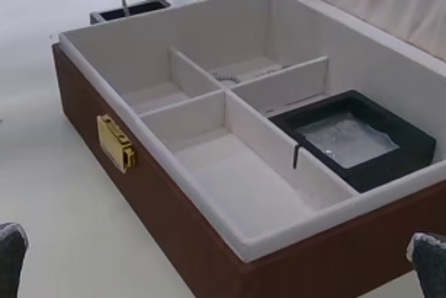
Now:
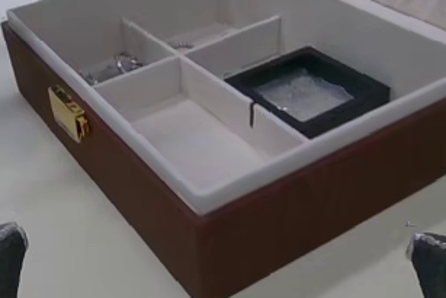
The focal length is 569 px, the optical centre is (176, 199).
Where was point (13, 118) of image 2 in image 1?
[58, 140]
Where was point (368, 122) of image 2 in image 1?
[417, 179]
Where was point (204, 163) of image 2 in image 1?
[244, 201]
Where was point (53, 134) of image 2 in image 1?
[97, 161]
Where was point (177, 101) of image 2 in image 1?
[220, 134]
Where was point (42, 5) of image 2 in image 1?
[93, 30]
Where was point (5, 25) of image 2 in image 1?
[56, 47]
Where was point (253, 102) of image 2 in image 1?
[298, 145]
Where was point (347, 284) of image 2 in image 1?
out of view
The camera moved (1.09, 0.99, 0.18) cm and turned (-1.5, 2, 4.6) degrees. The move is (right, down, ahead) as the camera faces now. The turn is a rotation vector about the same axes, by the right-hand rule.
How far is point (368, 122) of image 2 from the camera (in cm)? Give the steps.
In image 1: (417, 179)
Lens distortion: small
Without the rotation = (417, 179) rotated by (1.5, -2, -4.6) degrees = (391, 146)
Parallax in y = 146 - 122 = 24 px
Pixels from centre = 146 - 199 = -53 px
Depth = (focal length × move down - pixels from centre × move ahead) / parallax = (569 × 0.99 - (-53) × 0.18) / 24 = (563.31 - (-9.54)) / 24 = 572.85 / 24 = 23.9 cm
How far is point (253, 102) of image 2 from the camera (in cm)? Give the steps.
In image 1: (298, 145)
Lens distortion: small
Without the rotation = (298, 145) rotated by (1.5, -2, -4.6) degrees = (272, 122)
Parallax in y = 122 - 102 = 20 px
Pixels from centre = 122 - 199 = -77 px
Depth = (focal length × move down - pixels from centre × move ahead) / parallax = (569 × 0.99 - (-77) × 0.18) / 20 = (563.31 - (-13.86)) / 20 = 577.17 / 20 = 28.9 cm
